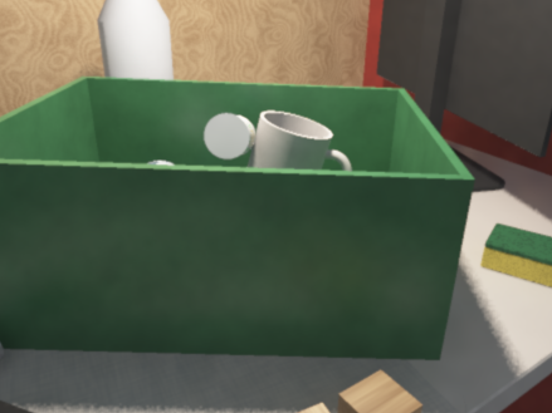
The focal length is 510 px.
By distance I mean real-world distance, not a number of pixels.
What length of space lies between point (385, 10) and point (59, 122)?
65.3 centimetres

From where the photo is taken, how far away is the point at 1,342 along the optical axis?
0.446 meters

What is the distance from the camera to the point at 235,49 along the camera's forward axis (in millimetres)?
960

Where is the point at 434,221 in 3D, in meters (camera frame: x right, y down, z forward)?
(0.119, 0.011, 0.375)

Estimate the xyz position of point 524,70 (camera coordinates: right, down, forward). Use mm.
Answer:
(302, -165, 597)

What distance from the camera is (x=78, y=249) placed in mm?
402

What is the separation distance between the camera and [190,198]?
378 millimetres

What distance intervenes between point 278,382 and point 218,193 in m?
0.162

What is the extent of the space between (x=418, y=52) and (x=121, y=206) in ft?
2.108

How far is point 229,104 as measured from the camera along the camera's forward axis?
0.643m

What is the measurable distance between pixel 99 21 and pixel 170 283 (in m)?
0.396

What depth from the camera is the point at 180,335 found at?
0.434 m

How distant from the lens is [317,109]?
0.639 metres

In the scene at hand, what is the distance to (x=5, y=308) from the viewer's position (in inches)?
16.93

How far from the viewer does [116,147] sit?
2.220 feet

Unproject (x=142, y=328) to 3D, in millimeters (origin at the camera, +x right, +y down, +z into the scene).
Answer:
(-111, 102, 432)
